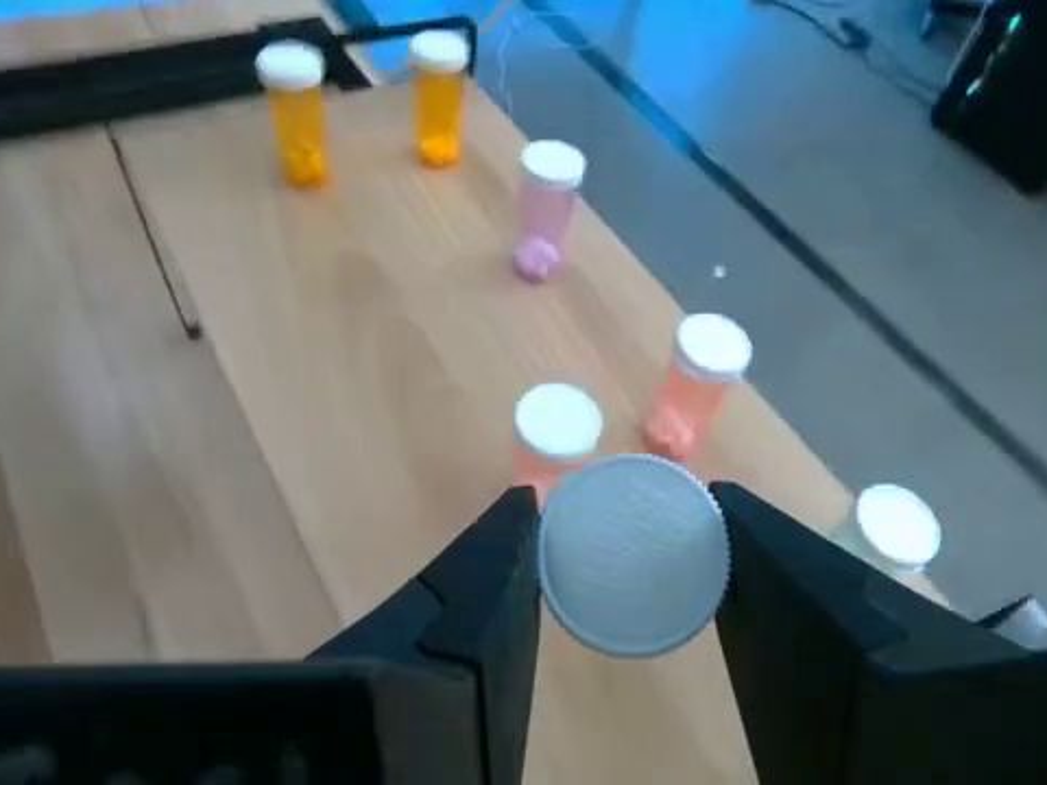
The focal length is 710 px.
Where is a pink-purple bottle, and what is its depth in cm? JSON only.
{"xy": [555, 162], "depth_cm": 28.9}
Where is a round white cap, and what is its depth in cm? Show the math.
Pixel: (631, 533)
Edges: (634, 456), (634, 657)
Span in the image = 657 − 456 = 201 px
Real span ≈ 2.5 cm
Depth = focal length × real span / span in the image = 710 × 2.5 / 201 = 8.8 cm
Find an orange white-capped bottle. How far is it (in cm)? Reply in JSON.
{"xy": [439, 44], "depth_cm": 33.3}
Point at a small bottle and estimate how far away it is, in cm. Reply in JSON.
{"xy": [709, 363], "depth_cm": 23.9}
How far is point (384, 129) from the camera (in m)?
0.38
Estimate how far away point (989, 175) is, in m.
2.32
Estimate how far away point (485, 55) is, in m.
2.28
